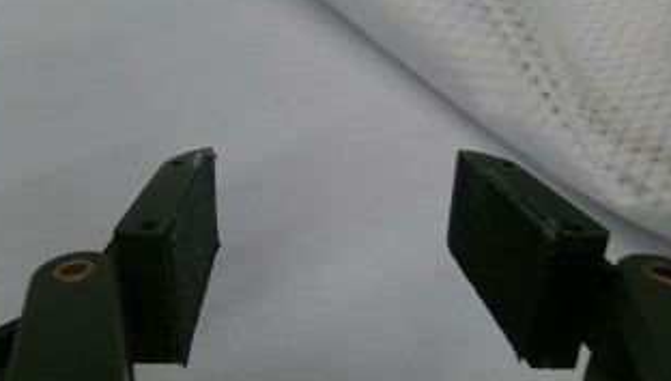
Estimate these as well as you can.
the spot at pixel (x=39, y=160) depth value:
13.5 cm.
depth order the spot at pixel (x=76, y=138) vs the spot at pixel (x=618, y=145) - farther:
The spot at pixel (x=618, y=145).
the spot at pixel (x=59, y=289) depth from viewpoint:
6.2 cm.
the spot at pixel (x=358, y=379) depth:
14.2 cm.
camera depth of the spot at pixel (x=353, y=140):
17.4 cm.
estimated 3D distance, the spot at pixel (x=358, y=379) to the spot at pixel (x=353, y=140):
8.2 cm.
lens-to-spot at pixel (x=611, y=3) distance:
25.8 cm.
